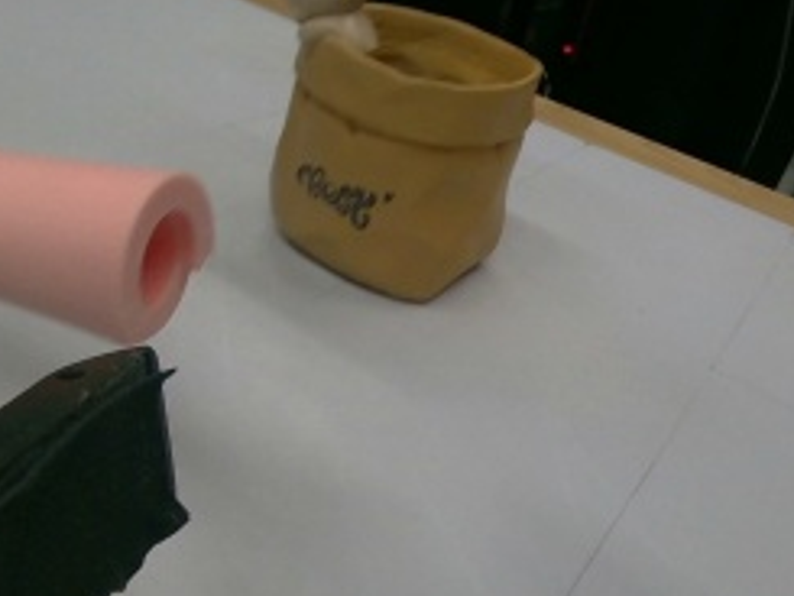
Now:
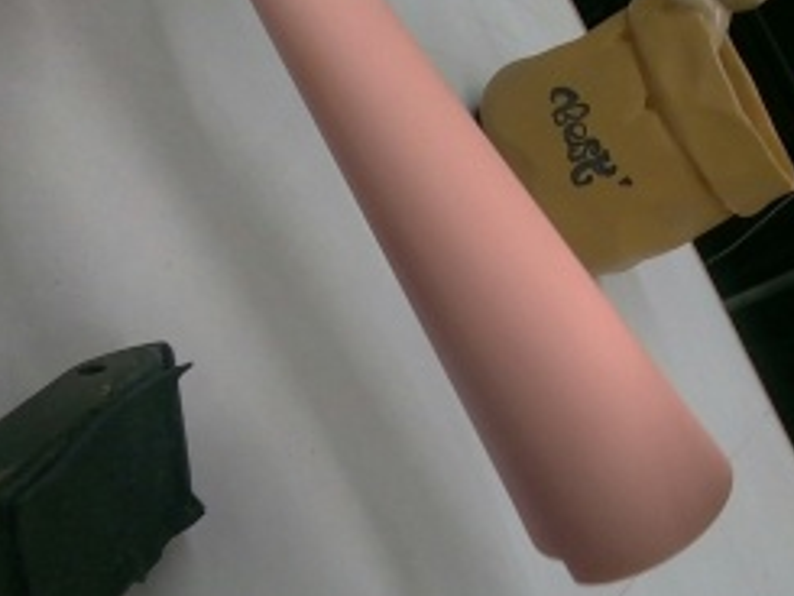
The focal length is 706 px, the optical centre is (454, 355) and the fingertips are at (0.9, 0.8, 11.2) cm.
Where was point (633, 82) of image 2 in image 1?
[332, 124]
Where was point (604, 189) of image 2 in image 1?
[382, 216]
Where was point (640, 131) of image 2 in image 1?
[363, 153]
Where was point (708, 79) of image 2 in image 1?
[366, 78]
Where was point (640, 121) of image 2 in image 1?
[357, 146]
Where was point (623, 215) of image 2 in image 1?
[413, 222]
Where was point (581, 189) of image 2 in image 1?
[368, 229]
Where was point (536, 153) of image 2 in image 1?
[321, 230]
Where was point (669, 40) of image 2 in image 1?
[326, 74]
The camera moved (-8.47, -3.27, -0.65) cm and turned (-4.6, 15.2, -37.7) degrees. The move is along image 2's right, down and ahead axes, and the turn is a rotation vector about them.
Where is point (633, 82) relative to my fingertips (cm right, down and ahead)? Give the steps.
In image 1: (332, 124)
Lens distortion: small
Corrected for the turn = (332, 124) rotated by (4.6, -15.2, 37.7) degrees = (340, -43)
Parallax in x = 340 - 633 = -293 px
Pixels from centre = 340 - 454 = -114 px
Depth = (focal length · move right - pixels from centre · move ahead) / parallax = (706 · (-8.47) - (-114) · (-0.65)) / (-293) = (-5979.82 - 74.1) / (-293) = -6053.92 / (-293) = 20.7 cm
Right of the camera = (x - centre x) · depth / focal length = (633 - 454) · 20.7 / 706 = 5.2 cm
Down from the camera = (y - centre y) · depth / focal length = (82 - 355) · 20.7 / 706 = -8.0 cm
Offset = (right, down, depth) - fingertips = (5.2, -8.0, 20.7) - (0.9, 0.8, 11.2) = (4.3, -8.8, 9.5) cm
Between the fingers? no
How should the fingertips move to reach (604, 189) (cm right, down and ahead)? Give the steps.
In image 1: (382, 216)
Lens distortion: small
Corrected for the turn = (382, 216) rotated by (4.6, -15.2, 37.7) degrees = (323, 74)
Parallax in x = 323 - 604 = -281 px
Pixels from centre = 323 - 454 = -131 px
Depth = (focal length · move right - pixels from centre · move ahead) / parallax = (706 · (-8.47) - (-131) · (-0.65)) / (-281) = (-5979.82 - 85.15) / (-281) = -6064.97 / (-281) = 21.6 cm
Right of the camera = (x - centre x) · depth / focal length = (604 - 454) · 21.6 / 706 = 4.6 cm
Down from the camera = (y - centre y) · depth / focal length = (189 - 355) · 21.6 / 706 = -5.1 cm
Offset = (right, down, depth) - fingertips = (4.6, -5.1, 21.6) - (0.9, 0.8, 11.2) = (3.7, -5.9, 10.4) cm
Between the fingers? no
